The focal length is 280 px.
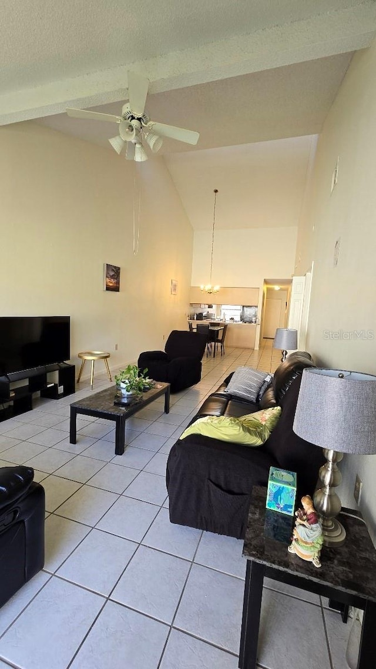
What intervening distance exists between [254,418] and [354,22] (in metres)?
2.67

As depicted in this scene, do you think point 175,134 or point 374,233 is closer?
point 374,233

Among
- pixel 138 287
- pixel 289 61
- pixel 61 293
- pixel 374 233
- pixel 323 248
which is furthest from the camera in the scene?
pixel 138 287

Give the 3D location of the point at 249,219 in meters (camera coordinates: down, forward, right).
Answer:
(-3.49, 8.49, 1.88)

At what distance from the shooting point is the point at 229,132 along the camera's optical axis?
11.0ft

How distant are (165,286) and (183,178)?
2.83 m

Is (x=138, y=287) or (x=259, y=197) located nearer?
(x=138, y=287)

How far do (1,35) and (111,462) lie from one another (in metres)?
3.39

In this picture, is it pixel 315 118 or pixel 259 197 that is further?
pixel 259 197

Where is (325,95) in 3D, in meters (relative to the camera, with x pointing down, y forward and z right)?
(-2.32, 2.72, 1.34)

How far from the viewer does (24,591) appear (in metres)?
1.28

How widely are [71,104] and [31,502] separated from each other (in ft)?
10.5

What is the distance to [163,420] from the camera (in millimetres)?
3289

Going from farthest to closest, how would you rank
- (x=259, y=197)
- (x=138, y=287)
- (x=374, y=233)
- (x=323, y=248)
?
(x=259, y=197)
(x=138, y=287)
(x=323, y=248)
(x=374, y=233)

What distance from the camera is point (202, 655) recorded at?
3.55 ft

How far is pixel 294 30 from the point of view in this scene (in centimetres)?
196

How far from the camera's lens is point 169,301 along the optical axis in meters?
8.02

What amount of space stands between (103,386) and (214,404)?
2.33 metres

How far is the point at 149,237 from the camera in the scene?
6.48 metres

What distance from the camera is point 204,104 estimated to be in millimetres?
2848

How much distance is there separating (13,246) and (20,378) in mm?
1553

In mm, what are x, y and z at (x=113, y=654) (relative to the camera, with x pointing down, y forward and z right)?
(1222, 1067, -286)

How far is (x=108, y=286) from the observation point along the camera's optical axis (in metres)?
5.09
